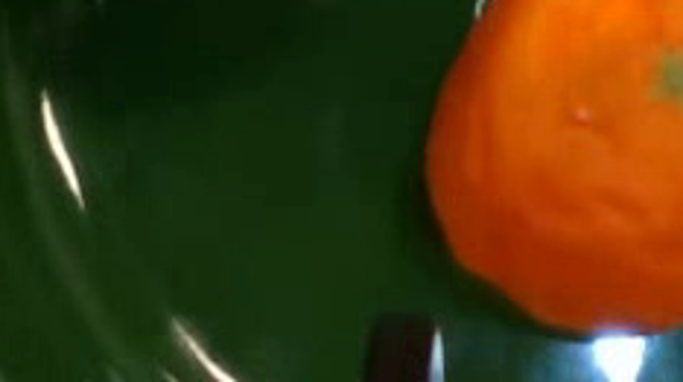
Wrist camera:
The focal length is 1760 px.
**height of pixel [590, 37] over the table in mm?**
It's 50 millimeters up.

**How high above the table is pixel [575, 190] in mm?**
It's 49 millimeters up.

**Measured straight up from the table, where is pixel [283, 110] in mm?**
It's 0 millimeters up.

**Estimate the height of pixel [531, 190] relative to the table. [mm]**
It's 46 millimeters up.

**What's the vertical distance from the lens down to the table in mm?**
It's 294 millimeters up.

